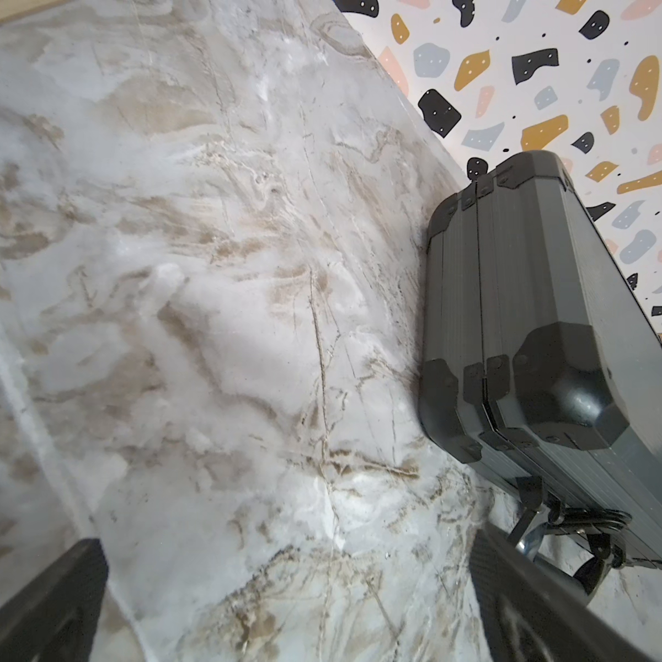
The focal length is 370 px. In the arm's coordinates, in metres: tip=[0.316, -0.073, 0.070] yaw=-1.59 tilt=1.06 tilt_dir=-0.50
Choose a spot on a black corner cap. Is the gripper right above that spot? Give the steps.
Black corner cap: pixel (565, 396)
Spot straight below the gripper: (188, 543)
Gap right in the picture ≈ 0.147 m
Gap up in the picture ≈ 0.058 m
Picture right, in the arm's axes = (cos(yaw), sin(yaw)) = (cos(-1.59), sin(-1.59)) = (-0.019, -1.000)
Picture up, in the arm's axes = (-sin(yaw), cos(yaw)) = (1.000, -0.019)
Move = gap right × picture right + gap up × picture up = 0.147 × (-0.019, -1.000) + 0.058 × (1.000, -0.019) = (0.055, -0.148) m
Goal = tip + move = (0.316, -0.073) + (0.055, -0.148) = (0.371, -0.221) m
Length of the move = √(0.055² + (-0.148)²) = 0.158 m
Lined up (within 0.02 m)? 0.158 ≥ 0.02, so no
